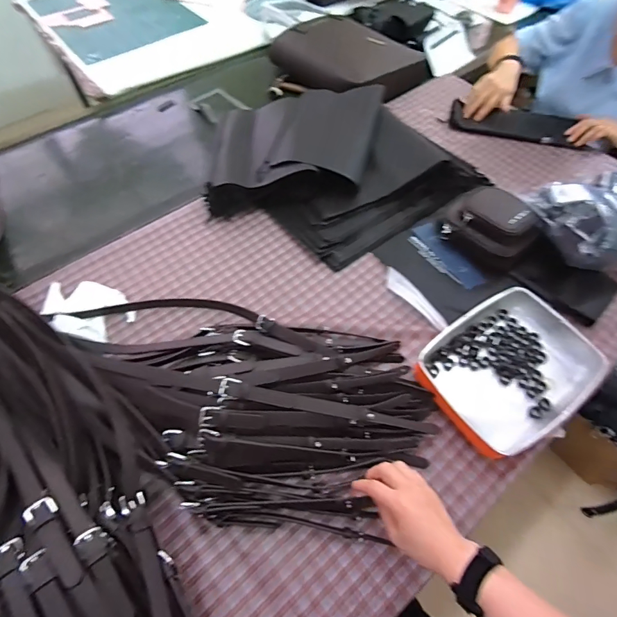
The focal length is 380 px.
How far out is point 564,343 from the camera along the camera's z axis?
654 millimetres

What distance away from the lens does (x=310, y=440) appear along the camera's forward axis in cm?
54.2

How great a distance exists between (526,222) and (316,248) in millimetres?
392

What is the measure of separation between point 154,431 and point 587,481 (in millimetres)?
1244

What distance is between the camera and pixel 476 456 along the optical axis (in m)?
0.58

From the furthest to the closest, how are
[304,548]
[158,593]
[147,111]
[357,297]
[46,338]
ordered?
[147,111]
[357,297]
[46,338]
[304,548]
[158,593]

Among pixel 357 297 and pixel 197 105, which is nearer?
pixel 357 297

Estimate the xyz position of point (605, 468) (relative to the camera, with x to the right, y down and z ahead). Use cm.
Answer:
(81.7, 43.9, 106.2)

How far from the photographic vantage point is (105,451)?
528mm

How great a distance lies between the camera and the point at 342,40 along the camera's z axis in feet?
3.67

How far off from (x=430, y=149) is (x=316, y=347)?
53.1 centimetres

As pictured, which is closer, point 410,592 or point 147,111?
point 410,592

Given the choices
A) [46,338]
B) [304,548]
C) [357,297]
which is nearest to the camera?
[304,548]

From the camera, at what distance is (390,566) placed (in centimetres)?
50.8

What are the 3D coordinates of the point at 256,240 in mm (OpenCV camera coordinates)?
(-108, -143, 796)

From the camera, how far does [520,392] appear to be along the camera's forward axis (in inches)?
24.56

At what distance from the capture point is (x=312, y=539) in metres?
0.53

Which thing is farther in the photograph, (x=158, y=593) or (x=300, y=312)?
(x=300, y=312)

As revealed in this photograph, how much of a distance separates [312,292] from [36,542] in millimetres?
531

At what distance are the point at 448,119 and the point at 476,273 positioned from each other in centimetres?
49.7

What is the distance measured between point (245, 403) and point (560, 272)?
63.1 centimetres

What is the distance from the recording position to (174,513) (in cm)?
53.8

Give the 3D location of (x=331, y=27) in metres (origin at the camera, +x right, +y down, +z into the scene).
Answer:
(0.069, -0.820, 1.098)
